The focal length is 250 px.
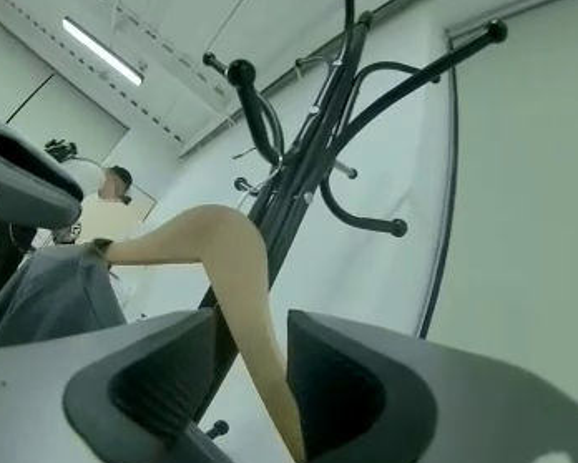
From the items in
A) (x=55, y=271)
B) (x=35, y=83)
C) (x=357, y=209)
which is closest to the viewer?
(x=55, y=271)

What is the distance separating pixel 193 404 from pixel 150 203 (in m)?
4.330

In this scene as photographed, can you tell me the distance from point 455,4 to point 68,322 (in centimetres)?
156.4

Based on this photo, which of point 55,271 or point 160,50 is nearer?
point 55,271

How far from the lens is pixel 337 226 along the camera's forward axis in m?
0.638

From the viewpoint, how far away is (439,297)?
0.525 metres

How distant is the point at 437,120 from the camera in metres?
0.651

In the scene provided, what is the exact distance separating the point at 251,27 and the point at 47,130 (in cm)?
391.4

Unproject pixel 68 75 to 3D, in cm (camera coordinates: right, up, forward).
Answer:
(-375.4, 258.1, 277.6)

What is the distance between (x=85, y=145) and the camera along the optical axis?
321.3 centimetres

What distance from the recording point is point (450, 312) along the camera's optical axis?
1.615ft

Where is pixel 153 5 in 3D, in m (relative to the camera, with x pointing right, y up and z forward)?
(-1.216, 2.077, 1.535)

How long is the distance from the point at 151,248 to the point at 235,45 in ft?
7.631

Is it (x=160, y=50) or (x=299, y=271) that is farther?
(x=160, y=50)

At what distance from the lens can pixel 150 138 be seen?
12.665 feet

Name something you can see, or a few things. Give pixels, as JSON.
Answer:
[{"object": "hanger", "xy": [256, 326]}]

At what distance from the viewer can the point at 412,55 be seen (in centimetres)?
77.2

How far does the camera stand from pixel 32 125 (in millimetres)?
2611
